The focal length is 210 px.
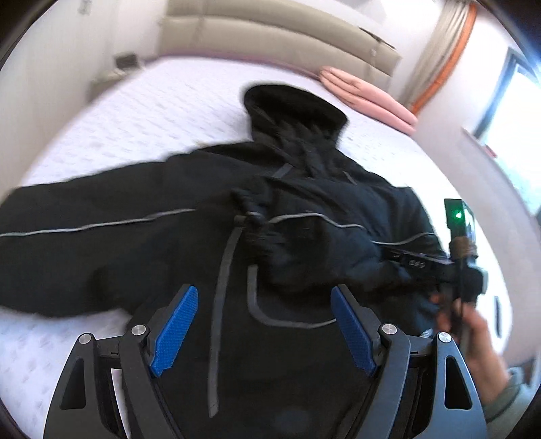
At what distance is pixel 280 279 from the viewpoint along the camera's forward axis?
0.205 metres

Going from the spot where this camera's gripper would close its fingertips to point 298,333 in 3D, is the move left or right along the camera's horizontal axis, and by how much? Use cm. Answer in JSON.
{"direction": "right", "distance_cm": 3.1}

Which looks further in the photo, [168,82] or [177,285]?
[168,82]

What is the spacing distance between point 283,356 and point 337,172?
321 millimetres

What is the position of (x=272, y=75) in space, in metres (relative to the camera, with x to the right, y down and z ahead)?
(0.028, -0.782, 0.858)

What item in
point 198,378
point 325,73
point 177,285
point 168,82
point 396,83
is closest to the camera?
point 198,378

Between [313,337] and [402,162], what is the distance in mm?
645

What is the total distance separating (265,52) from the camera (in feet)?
3.532

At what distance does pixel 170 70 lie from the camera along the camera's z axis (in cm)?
62.6

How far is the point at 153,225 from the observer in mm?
204

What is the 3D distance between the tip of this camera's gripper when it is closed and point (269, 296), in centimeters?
7.5

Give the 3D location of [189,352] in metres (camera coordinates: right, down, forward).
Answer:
(-0.065, 0.104, 0.145)

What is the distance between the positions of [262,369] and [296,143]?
1.226 ft

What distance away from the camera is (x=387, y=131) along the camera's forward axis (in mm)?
777

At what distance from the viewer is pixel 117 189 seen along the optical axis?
21.5cm

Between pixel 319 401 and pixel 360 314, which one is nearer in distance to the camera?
pixel 360 314

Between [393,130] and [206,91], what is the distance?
0.917 meters

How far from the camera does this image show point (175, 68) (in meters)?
0.655

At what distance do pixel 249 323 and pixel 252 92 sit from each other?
1.566 ft

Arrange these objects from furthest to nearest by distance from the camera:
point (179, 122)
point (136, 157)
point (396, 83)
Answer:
point (396, 83) → point (179, 122) → point (136, 157)

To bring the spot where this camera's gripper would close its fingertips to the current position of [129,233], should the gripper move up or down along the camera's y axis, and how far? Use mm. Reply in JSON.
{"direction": "up", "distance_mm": 30}

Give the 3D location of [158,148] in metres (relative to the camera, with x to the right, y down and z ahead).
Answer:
(-0.171, -0.128, 0.281)

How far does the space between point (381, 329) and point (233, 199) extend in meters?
0.213

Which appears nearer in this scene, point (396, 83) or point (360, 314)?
point (360, 314)

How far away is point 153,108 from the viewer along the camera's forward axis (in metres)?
0.369

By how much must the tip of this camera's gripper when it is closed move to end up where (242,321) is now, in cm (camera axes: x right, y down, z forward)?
(-2.1, 5.0, 4.5)

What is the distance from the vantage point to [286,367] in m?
0.156
